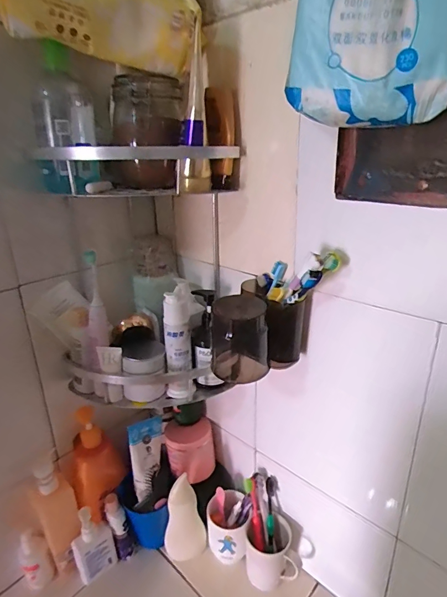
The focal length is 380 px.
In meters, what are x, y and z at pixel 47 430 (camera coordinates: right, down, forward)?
(-0.289, 0.216, 0.631)

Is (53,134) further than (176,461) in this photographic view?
No

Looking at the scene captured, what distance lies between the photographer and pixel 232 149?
19.20 inches

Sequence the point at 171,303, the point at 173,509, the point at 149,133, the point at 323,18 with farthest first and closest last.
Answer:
the point at 173,509 → the point at 171,303 → the point at 149,133 → the point at 323,18

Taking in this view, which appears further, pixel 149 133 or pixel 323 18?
pixel 149 133

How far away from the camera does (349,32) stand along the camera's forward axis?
0.32 m

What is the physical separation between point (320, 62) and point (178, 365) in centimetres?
42.7

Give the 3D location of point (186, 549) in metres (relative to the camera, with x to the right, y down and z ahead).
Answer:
(-0.070, 0.470, 0.721)

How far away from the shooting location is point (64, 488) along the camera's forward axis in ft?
2.17

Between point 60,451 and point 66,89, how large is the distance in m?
0.55

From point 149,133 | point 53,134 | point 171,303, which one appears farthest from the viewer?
point 171,303

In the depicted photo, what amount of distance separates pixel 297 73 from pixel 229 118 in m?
0.14

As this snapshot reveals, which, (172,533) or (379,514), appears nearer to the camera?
(379,514)

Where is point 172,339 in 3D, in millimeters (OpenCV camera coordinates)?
(-76, 62, 575)

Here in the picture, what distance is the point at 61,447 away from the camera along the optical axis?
654 millimetres

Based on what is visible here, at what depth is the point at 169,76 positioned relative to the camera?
484mm

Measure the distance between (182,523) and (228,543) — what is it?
0.09m

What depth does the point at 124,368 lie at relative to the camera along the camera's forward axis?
1.904 ft

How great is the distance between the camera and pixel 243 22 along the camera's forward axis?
43.0 cm

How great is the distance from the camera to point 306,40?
339mm

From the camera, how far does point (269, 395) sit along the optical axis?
64.0 cm

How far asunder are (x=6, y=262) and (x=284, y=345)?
39.1cm

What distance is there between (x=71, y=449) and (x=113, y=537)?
178 mm
